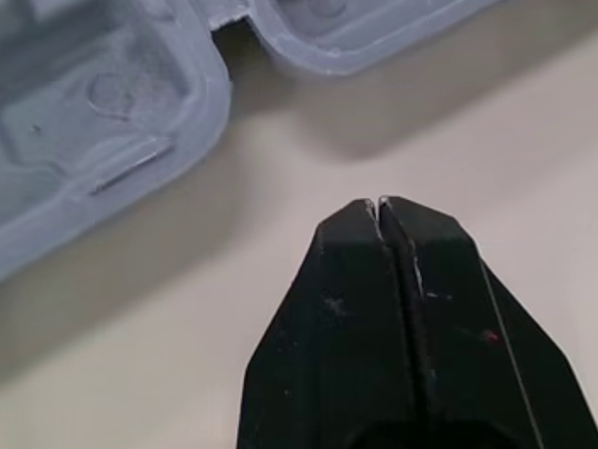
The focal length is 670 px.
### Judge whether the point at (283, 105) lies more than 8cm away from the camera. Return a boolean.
True

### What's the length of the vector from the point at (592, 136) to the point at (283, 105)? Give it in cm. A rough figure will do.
The point at (283, 105) lies at a distance from the point at (592, 136) of about 7cm.

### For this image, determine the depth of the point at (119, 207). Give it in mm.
The point at (119, 207) appears at a camera distance of 112mm.

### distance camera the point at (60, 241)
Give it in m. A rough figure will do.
The point at (60, 241) is at a depth of 0.11m.

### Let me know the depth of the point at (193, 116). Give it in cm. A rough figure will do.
The distance from the camera to the point at (193, 116) is 11cm.

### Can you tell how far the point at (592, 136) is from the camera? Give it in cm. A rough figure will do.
The z-distance from the camera to the point at (592, 136) is 14cm.

